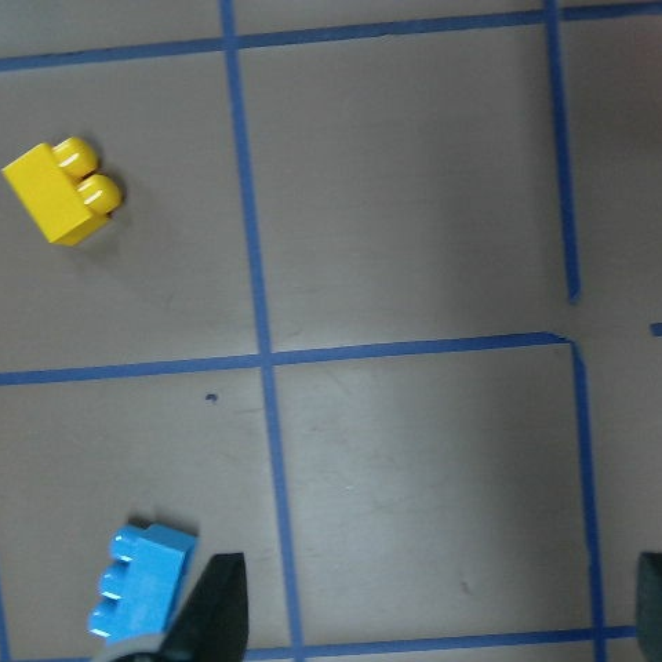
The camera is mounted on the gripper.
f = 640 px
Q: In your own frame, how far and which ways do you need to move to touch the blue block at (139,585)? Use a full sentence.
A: Measured from the fingertips in the gripper frame, the blue block at (139,585) lies 211 millimetres to the left, 171 millimetres down and 308 millimetres forward.
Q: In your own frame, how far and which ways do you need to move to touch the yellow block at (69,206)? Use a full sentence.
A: Measured from the fingertips in the gripper frame, the yellow block at (69,206) lies 249 millimetres to the left, 114 millimetres up and 311 millimetres forward.
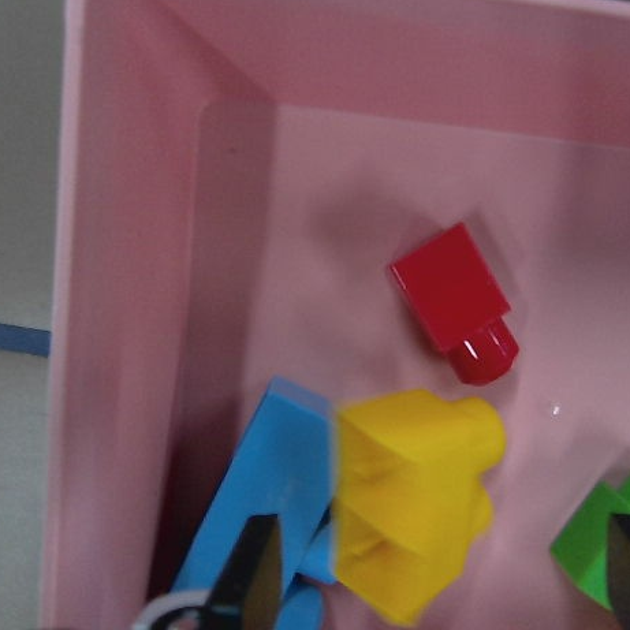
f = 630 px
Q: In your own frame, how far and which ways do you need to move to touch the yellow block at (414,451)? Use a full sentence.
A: Measured from the fingertips in the gripper frame, the yellow block at (414,451) lies 9 millimetres to the left, 12 millimetres up and 24 millimetres forward.
